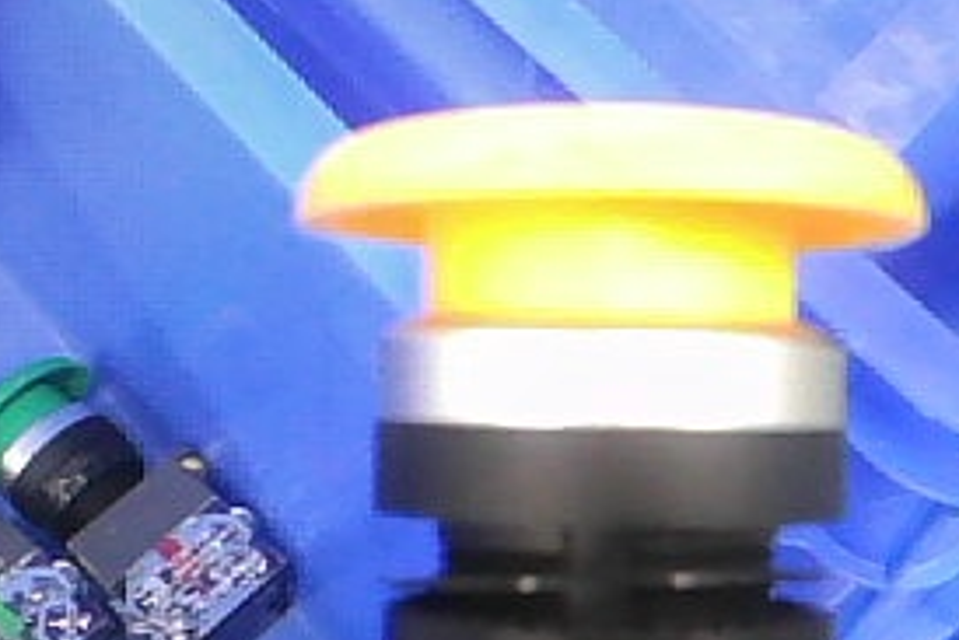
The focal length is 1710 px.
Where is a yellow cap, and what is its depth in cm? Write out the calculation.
Pixel: (558, 211)
Edge pixels: (299, 210), (925, 220)
Span in pixels = √((925 − 299)² + (220 − 210)²) = 626 px
Real span ≈ 3.2 cm
Depth = focal length × real span ÷ span in pixels = 1710 × 3.2 ÷ 626 = 8.7 cm
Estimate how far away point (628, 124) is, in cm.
8.1
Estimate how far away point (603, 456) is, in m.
0.084
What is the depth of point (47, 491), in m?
0.383
